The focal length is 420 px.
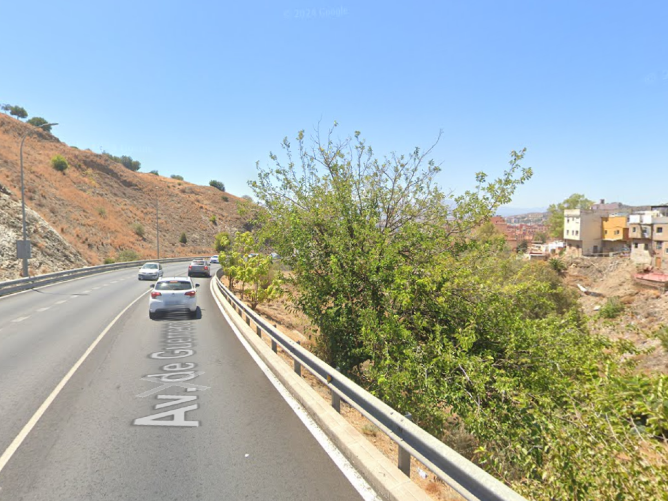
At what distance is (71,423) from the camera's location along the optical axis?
225 inches

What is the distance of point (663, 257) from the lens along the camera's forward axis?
54837mm

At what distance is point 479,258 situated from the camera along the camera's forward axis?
9.56 m

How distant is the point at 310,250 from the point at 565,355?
5.72 metres

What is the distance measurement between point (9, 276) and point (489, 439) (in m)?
33.3

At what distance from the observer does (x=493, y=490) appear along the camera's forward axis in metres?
2.74

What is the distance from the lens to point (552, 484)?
374cm

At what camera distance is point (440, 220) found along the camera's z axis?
9775 mm

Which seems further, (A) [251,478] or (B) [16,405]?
(B) [16,405]

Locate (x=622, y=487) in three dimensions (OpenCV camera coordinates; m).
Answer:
(2.56, 2.10, 3.48)

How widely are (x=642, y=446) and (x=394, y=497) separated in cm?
329

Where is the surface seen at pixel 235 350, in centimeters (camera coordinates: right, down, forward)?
(-233, 239, 1026)

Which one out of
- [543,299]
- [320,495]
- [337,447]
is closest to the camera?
[320,495]

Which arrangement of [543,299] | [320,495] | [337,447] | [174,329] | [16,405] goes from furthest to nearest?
[174,329], [543,299], [16,405], [337,447], [320,495]

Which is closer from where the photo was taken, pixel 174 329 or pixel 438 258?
pixel 438 258

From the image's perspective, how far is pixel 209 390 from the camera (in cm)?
713

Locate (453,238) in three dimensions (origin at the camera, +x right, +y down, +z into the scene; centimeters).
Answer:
(292, -30, 994)

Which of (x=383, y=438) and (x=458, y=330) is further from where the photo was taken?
(x=458, y=330)

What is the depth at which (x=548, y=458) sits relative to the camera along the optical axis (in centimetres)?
454

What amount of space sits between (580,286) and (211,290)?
2259 inches

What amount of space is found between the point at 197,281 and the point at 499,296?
2849 cm

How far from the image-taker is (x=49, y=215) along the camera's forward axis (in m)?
50.4

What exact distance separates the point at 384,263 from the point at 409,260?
1.47 meters
